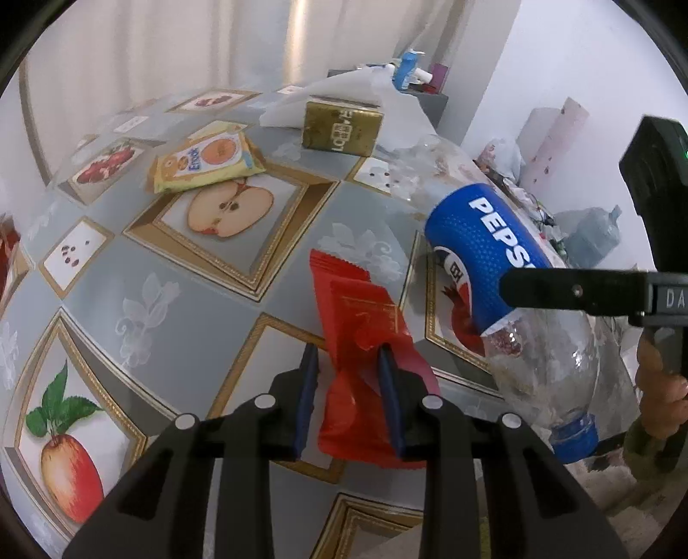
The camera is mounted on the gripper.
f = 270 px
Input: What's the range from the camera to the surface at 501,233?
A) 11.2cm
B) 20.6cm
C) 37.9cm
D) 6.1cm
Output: A
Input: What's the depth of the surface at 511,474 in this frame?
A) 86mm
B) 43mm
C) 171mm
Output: B
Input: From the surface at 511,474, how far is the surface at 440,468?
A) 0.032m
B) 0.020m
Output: B
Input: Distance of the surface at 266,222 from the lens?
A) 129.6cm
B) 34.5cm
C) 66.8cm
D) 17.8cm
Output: D
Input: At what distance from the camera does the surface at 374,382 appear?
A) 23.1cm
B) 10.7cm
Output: B
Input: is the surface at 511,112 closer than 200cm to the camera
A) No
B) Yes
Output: B
